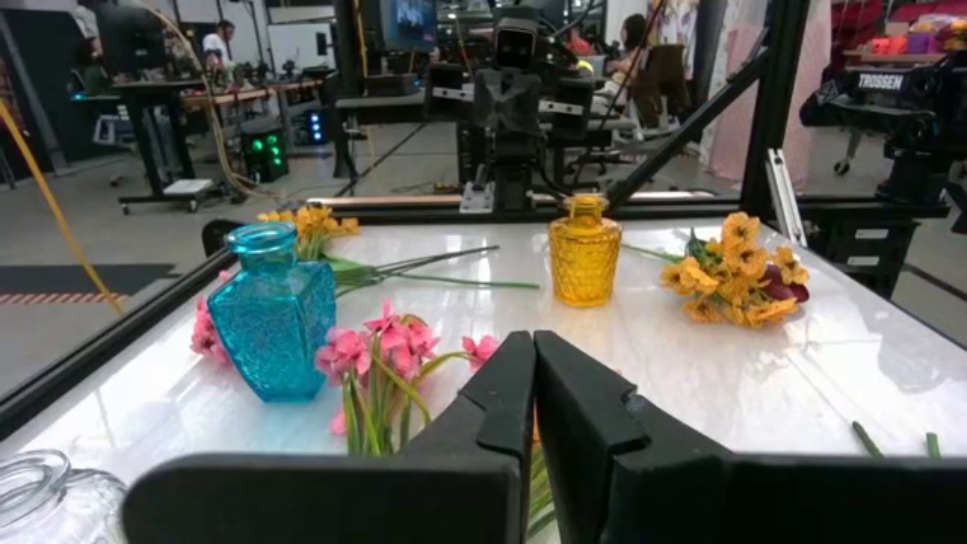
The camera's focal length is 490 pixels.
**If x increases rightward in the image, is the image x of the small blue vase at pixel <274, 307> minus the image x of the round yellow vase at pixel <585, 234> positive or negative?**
negative

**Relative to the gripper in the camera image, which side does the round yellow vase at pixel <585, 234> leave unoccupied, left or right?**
left

